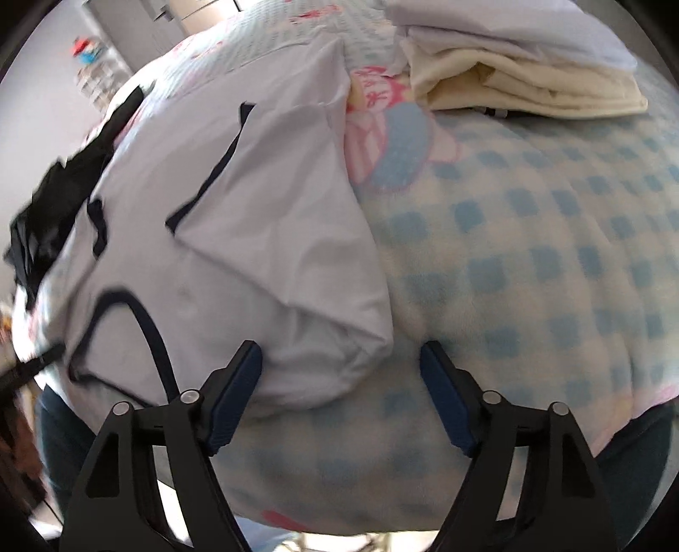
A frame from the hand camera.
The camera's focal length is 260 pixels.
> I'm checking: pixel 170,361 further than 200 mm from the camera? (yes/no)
No
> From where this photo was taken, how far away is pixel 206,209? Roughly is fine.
Estimated at 146 mm.
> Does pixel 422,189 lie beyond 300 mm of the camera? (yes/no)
No
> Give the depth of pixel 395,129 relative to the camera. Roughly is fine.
About 156 mm.
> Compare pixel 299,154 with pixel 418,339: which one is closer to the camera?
Pixel 418,339 is nearer the lens.
